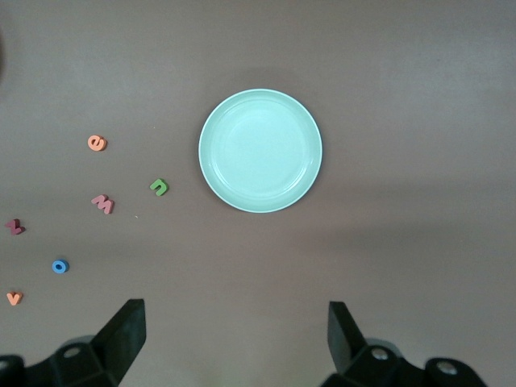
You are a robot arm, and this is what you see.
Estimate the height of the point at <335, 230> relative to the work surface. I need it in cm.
Approximately 0.0 cm.
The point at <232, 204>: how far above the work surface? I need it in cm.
Approximately 2.3 cm.
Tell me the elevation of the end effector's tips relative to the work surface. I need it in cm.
Approximately 38.3 cm.
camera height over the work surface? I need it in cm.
Approximately 52.9 cm.
